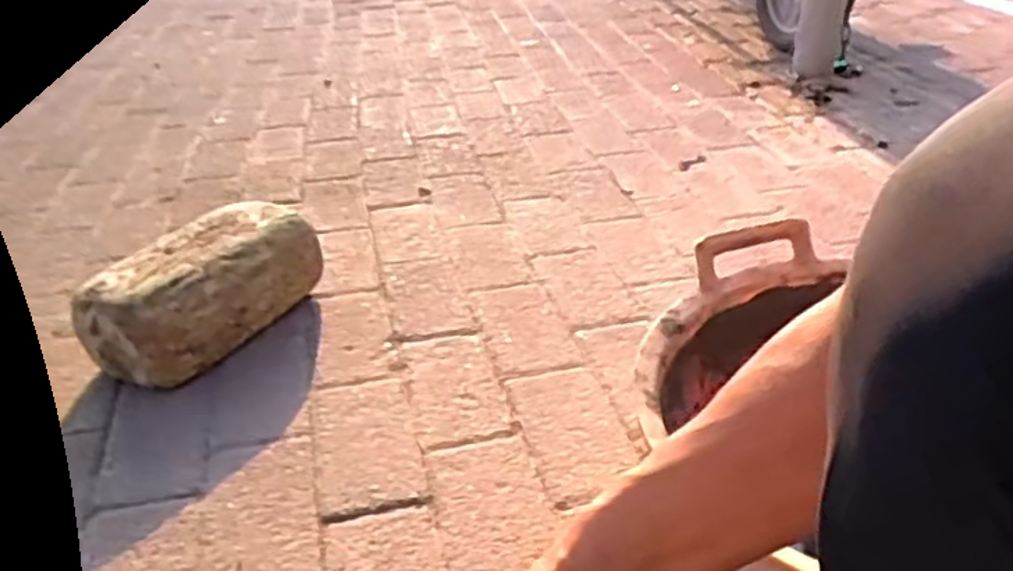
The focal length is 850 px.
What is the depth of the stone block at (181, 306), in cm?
98.9
